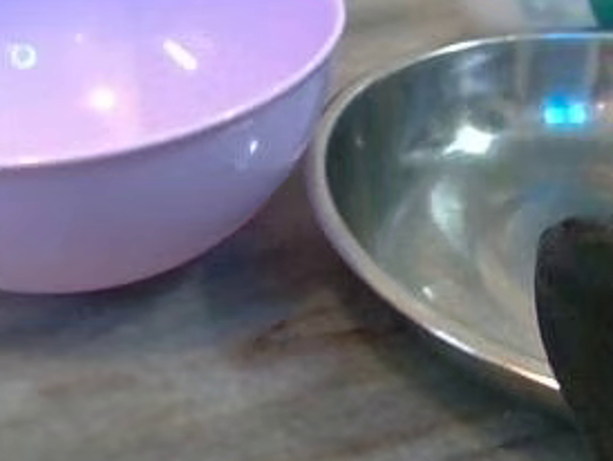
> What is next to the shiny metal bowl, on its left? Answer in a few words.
A light purple bowl
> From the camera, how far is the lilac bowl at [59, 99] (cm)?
26.3 cm
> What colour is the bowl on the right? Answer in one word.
Silver
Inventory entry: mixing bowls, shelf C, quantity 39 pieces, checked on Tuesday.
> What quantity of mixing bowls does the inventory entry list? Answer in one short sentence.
The entry lists 39 pieces.
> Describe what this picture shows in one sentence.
A light purple bowl and a shiny metal bowl sit side by side on a streaky grey-brown surface, with a dark object at the right edge.
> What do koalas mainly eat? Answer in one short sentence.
Koalas mainly eat eucalyptus leaves.
